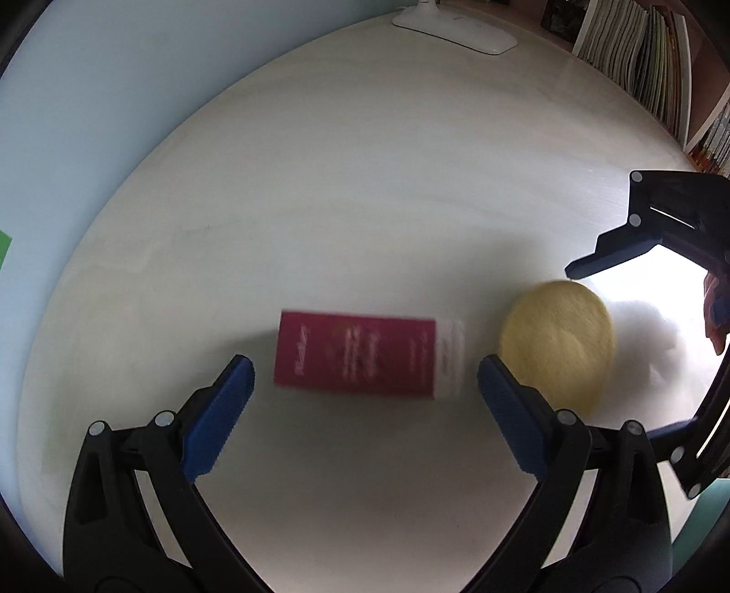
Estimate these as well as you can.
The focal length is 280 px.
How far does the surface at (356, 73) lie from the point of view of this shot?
approximately 19.9 centimetres
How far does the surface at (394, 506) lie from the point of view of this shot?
approximately 10.1 centimetres
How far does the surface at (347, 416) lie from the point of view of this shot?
approximately 11.7 centimetres
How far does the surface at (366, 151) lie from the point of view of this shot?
approximately 16.4 centimetres
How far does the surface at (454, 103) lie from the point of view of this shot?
approximately 18.1 centimetres
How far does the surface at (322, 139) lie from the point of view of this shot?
approximately 17.0 centimetres
